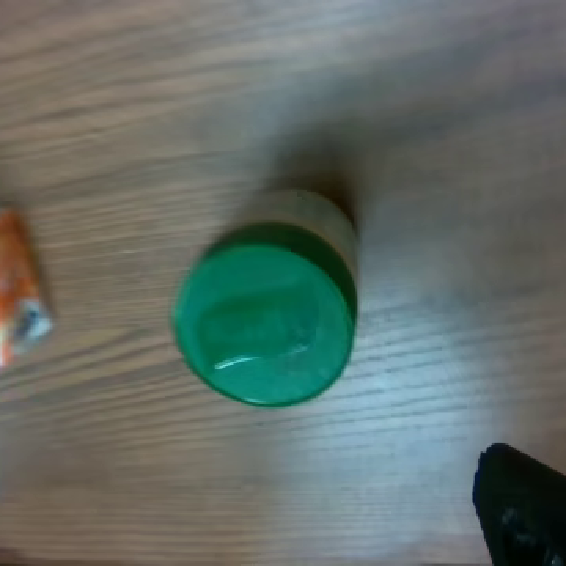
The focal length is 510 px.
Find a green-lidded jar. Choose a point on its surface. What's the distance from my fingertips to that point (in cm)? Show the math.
Where the fingertips would meet: pixel (234, 468), depth ≈ 9.5 cm
Green-lidded jar: pixel (263, 319), depth ≈ 16.7 cm
Ahead = object depth − fingertip depth = 16.7 − 9.5 = 7.2 cm
Right of the fingertips ≈ 0.9 cm
Down from the fingertips ≈ -2.2 cm
Total distance = √(ahead² + right² + down²) = √(7.2² + 0.9² + (-2.2)²) = 7.6 cm
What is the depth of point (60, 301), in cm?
30.3
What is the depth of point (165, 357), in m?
0.300
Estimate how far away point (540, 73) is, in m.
0.201
